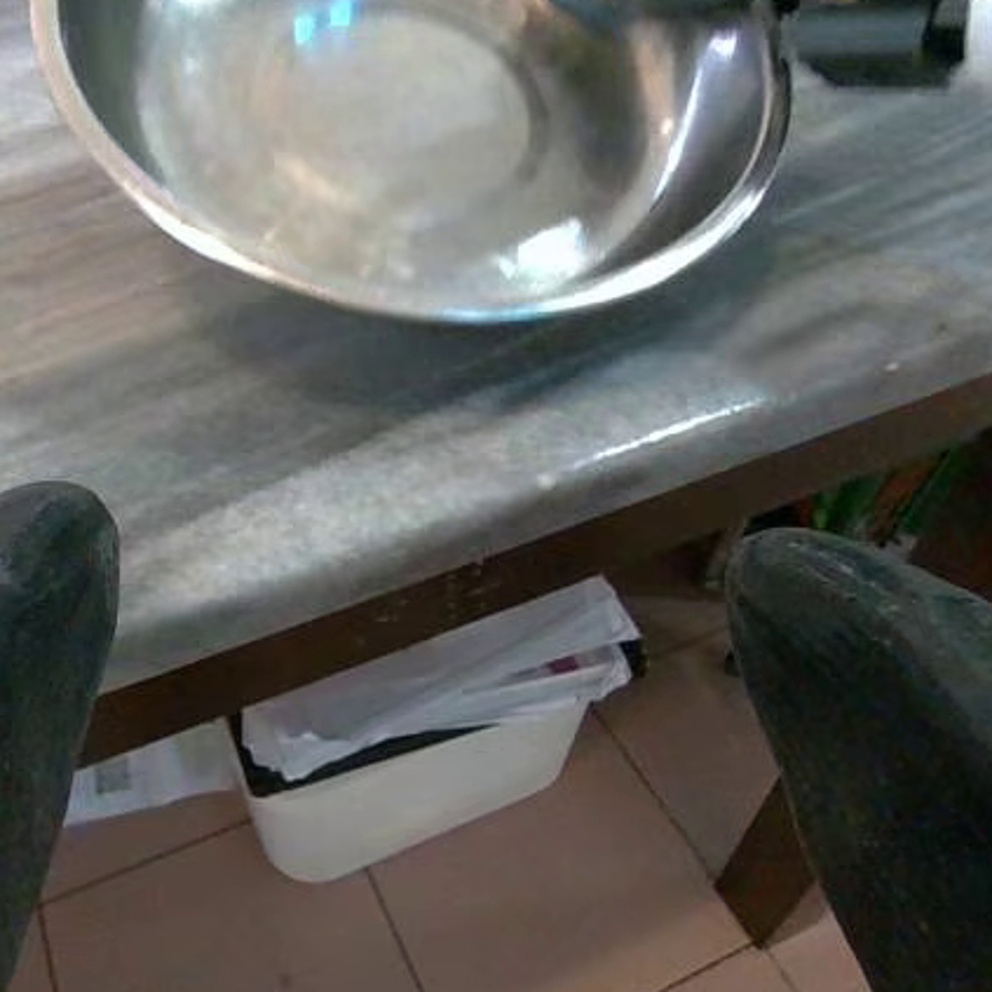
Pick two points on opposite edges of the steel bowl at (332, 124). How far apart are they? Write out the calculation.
Actual size: about 14.3 cm
Opposite edges: (71, 124), (784, 124)
Apparent size = 784 - 71 = 713 px
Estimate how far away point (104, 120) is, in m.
0.190
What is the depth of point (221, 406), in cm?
18.7
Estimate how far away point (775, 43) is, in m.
0.206
